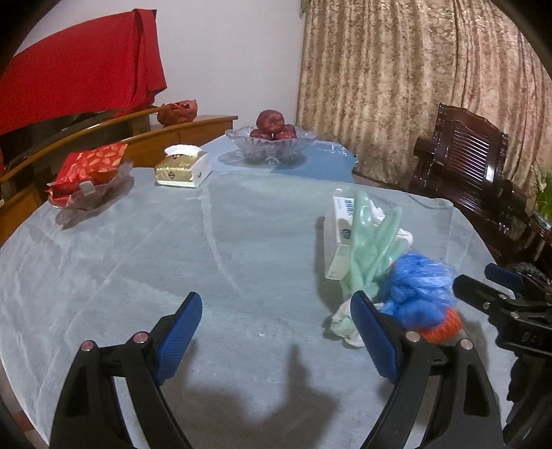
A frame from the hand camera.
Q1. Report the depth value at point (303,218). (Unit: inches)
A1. Approx. 13.5 inches

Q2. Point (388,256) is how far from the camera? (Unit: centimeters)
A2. Approx. 18.3 centimeters

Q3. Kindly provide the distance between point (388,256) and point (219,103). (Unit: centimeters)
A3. Approx. 183.0 centimeters

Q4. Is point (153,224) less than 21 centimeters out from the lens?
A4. No

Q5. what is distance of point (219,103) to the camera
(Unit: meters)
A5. Approx. 1.492 meters

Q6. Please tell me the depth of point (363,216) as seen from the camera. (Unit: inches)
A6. Approx. 7.5 inches

